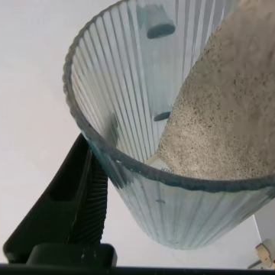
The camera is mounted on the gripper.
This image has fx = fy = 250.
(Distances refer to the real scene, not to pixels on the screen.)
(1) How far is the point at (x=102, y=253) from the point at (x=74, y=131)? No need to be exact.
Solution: ~419 millimetres
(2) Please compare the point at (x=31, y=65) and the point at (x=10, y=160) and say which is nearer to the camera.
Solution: The point at (x=31, y=65)
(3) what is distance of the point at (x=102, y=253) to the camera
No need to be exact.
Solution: ~61 millimetres
